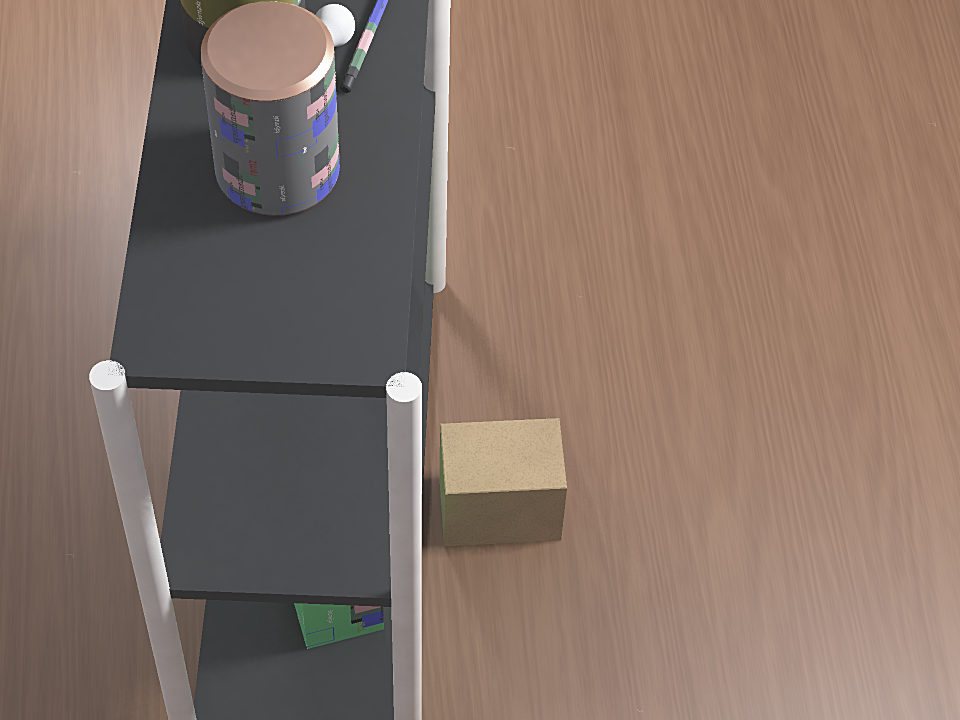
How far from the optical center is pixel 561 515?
66.59 inches

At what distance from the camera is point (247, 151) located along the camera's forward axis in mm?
1201

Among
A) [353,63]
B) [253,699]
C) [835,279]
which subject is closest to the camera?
[353,63]

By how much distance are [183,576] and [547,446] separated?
378 mm

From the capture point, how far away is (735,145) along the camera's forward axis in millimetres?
1964

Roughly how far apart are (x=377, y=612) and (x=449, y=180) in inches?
18.37

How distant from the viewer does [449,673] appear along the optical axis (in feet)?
5.438

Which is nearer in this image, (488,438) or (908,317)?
(488,438)

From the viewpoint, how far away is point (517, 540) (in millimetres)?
1720

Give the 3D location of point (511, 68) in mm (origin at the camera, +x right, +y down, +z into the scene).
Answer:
(30, -275, 2010)

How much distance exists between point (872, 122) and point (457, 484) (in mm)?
596

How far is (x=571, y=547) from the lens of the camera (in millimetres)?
1723

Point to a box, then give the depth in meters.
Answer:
(502, 482), 1.657 meters

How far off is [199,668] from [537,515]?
290 millimetres

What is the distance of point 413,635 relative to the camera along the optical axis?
142.0 centimetres

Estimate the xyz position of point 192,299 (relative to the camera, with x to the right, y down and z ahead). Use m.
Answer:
(-0.164, -0.035, 1.217)

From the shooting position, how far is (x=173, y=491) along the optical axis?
1.437 metres
